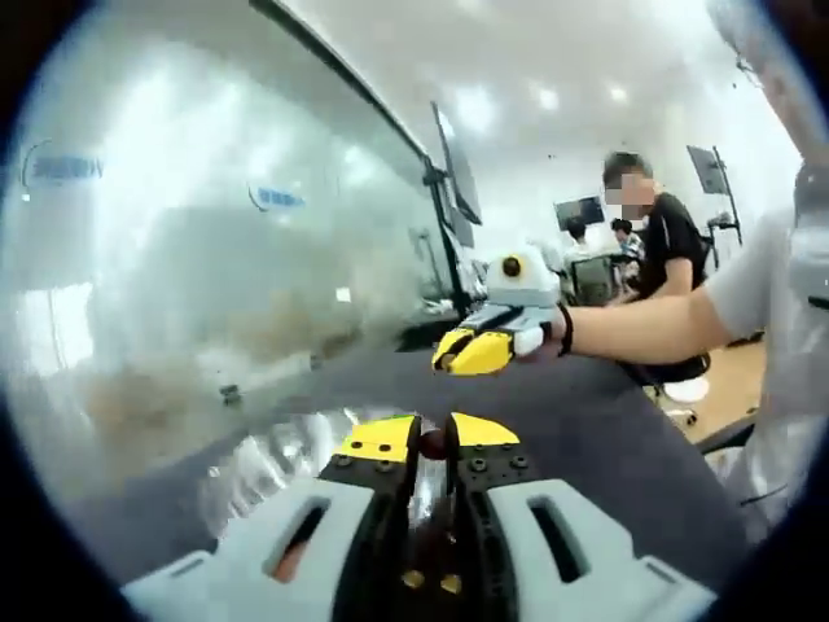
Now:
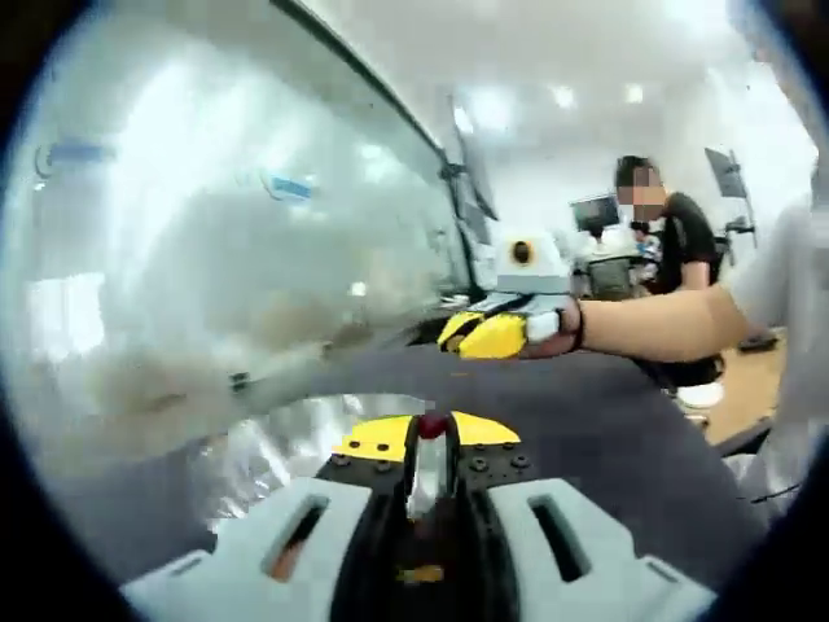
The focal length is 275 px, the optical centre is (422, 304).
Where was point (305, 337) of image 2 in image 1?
[293, 347]
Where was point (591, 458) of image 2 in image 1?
[582, 459]
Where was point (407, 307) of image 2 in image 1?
[392, 313]
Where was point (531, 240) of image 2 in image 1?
[520, 255]
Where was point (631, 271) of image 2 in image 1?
[615, 269]
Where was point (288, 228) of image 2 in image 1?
[273, 238]
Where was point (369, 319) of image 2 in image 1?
[356, 326]
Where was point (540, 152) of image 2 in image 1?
[524, 154]
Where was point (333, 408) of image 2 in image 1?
[330, 421]
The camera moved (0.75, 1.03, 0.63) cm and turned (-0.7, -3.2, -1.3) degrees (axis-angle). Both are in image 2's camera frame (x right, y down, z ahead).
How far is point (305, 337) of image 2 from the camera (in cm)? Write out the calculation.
Same point in image 1: (293, 347)
Lens distortion: too large to triangulate
Estimated depth: about 72.2 cm
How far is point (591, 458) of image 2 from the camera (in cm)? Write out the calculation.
Same point in image 1: (582, 459)
Lens distortion: too large to triangulate
Estimated depth: about 20.5 cm
